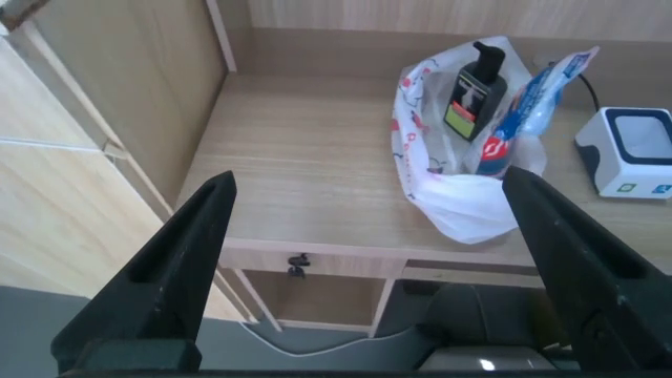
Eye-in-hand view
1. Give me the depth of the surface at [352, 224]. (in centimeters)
Around 45.2 cm.
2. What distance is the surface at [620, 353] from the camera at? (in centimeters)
I'd estimate 7.6 cm.
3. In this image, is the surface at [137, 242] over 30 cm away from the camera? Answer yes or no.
Yes
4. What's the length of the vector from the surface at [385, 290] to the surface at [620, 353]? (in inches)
That's roughly 24.1 in.
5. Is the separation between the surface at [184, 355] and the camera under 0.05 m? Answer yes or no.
No
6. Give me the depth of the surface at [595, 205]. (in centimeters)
It's 47.2 cm away.
